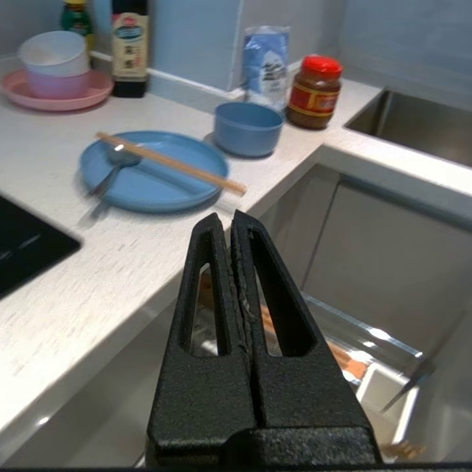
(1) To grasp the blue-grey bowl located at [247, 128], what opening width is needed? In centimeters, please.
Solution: Approximately 10.4 centimeters
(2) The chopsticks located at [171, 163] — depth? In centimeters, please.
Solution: Approximately 56.9 centimeters
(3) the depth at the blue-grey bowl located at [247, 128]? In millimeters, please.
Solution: Approximately 638 millimeters
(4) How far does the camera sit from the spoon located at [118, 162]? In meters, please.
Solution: Approximately 0.600 meters
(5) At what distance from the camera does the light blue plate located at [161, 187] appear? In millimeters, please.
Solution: Approximately 573 millimeters
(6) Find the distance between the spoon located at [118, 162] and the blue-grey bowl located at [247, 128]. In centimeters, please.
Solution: Approximately 19.9 centimeters
